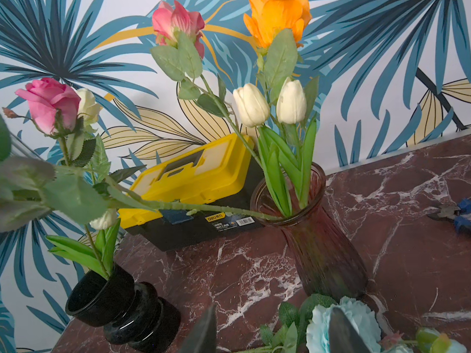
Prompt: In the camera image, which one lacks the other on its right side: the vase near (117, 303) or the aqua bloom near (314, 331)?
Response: The aqua bloom.

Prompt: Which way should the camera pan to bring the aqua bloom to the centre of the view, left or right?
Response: Right.

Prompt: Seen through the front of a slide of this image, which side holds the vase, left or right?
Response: Left.

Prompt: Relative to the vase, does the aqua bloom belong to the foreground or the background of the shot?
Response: The foreground.

